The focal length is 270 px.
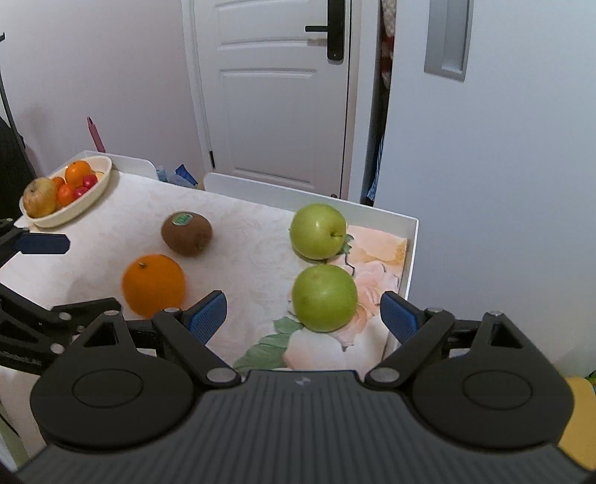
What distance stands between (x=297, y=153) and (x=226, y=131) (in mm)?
411

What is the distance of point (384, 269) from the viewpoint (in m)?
0.262

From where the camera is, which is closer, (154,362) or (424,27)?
(154,362)

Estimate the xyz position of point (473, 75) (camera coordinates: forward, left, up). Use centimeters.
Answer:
(21.4, -17.8, 15.9)

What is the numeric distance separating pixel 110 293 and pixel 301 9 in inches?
44.02

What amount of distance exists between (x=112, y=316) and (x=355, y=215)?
251mm

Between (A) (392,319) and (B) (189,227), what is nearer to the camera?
(A) (392,319)

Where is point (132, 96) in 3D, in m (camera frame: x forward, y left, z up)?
(0.934, 0.724, 0.570)

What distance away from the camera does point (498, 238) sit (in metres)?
0.316

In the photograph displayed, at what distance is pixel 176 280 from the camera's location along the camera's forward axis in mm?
216

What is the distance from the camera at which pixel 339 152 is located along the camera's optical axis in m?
1.197

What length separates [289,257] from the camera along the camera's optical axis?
0.281 m

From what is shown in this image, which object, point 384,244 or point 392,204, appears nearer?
point 384,244

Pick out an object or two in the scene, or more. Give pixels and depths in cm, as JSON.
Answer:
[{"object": "white door", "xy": [276, 93], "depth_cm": 112.1}, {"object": "table", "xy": [242, 238], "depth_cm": 30.2}, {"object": "cream bowl", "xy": [95, 194], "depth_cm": 34.8}]

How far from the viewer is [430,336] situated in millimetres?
72

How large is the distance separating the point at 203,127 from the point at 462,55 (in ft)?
4.655

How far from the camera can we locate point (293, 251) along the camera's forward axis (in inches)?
11.31

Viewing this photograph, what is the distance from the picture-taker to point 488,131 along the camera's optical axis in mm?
243
